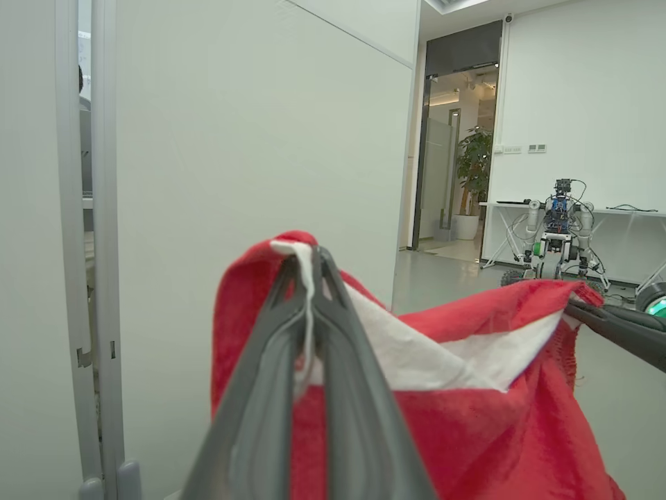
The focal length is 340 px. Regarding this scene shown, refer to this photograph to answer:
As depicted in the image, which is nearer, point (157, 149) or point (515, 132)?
point (157, 149)

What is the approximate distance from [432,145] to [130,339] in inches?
182.80

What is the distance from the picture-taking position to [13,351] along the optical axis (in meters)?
0.484

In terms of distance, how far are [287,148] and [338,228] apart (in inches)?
12.25

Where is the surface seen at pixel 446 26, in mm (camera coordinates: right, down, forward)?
(1327, -2615, 3989)

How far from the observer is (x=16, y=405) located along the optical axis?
49.7cm

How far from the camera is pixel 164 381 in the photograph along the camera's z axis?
69.2cm

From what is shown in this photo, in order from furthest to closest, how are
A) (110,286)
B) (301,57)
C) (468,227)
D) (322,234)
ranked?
(468,227) → (322,234) → (301,57) → (110,286)

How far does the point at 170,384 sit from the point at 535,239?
304.5cm

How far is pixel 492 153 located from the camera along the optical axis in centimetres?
403.9

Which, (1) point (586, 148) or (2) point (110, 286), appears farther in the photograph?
(1) point (586, 148)

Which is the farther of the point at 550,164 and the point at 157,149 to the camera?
the point at 550,164

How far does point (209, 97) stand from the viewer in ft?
2.189

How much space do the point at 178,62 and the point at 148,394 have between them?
26.22 inches

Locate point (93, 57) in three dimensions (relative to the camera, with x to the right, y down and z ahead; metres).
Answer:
(-0.388, -0.314, 0.499)

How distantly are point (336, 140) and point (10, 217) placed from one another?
768mm

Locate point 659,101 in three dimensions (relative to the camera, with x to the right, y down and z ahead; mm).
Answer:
(2880, -1309, 3107)

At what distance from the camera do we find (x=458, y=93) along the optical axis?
4416 mm

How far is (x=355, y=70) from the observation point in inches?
38.62

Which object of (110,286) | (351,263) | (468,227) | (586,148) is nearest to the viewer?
(110,286)

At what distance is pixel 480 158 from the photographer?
4318mm

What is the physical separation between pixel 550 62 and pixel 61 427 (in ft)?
15.200

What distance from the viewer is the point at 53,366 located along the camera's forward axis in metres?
0.532
